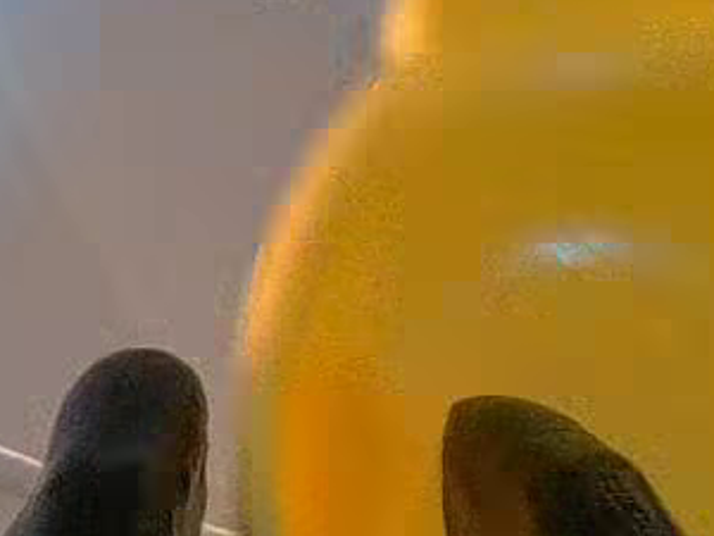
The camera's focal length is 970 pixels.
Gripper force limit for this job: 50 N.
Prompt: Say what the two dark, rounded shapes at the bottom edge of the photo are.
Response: Probably the gripper's fingertips

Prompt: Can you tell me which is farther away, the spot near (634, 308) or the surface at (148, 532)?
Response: spot near (634, 308)

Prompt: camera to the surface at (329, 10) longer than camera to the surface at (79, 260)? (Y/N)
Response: Y

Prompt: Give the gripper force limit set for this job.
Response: 50 N

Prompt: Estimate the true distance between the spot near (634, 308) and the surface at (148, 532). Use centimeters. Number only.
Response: 9.2

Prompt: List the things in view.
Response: A large, blurry yellow-orange object with a curved edge, a greyish surface, and two dark gripper fingertips.

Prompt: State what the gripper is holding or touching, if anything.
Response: Unclear; nothing is plainly gripped

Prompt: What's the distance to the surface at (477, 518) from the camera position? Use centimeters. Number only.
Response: 8.7

